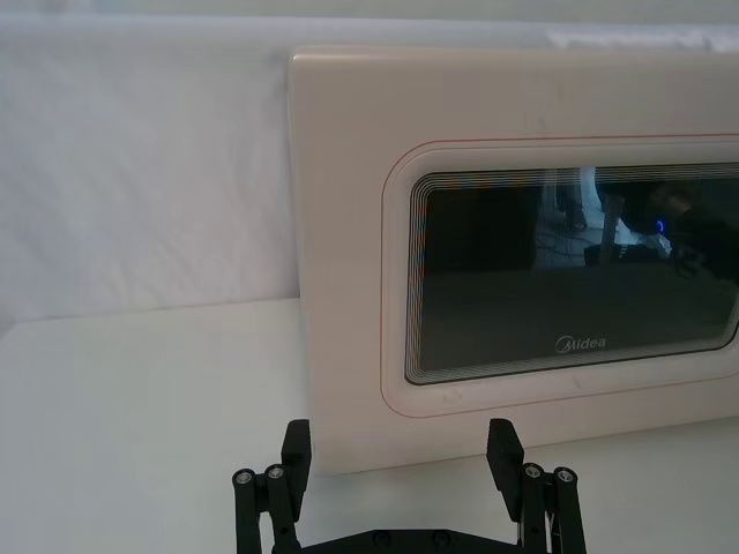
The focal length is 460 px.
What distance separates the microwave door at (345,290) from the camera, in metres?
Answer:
0.229 m
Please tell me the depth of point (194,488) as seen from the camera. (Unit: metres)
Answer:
0.299 m
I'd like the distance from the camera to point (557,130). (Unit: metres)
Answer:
0.214 m
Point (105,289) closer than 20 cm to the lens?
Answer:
no
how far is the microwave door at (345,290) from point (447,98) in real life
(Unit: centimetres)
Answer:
10.1 cm
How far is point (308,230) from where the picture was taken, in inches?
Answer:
8.4 in
